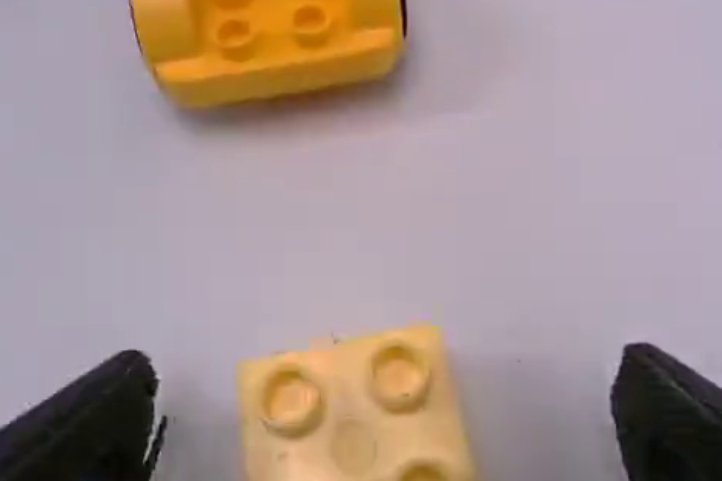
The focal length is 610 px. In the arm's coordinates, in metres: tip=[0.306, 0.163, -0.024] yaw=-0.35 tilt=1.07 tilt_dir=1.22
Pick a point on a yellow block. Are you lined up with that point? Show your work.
Yellow block: pixel (354, 429)
Going straight down, the gripper lands at: (388, 381)
Gap right in the picture ≈ -0.005 m
Gap up in the picture ≈ -0.007 m
Picture right, in the arm's axes = (cos(yaw), sin(yaw)) = (cos(-0.35), sin(-0.35)) = (0.939, -0.343)
Picture up, in the arm's axes = (-sin(yaw), cos(yaw)) = (0.343, 0.939)
Move = gap right · picture right + gap up · picture up = -0.005 · (0.939, -0.343) + (-0.007) · (0.343, 0.939) = (-0.007, -0.005) m
Target = tip + move = (0.306, 0.163) + (-0.007, -0.005) = (0.299, 0.158) m
Distance to move = √((-0.007)² + (-0.005)²) = 0.009 m
Lined up (within 0.02 m)? 0.009 < 0.02, so yes
